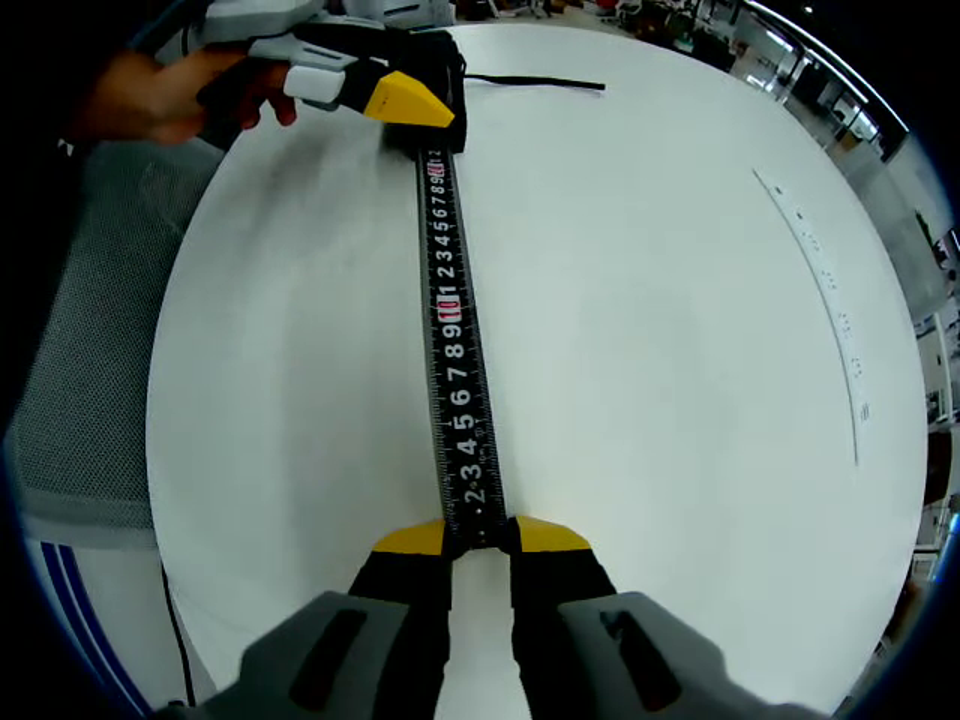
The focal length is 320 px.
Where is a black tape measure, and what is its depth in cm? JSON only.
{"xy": [465, 441], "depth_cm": 11.1}
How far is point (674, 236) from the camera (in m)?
0.157
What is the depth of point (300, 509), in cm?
12.8
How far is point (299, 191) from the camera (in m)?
0.182
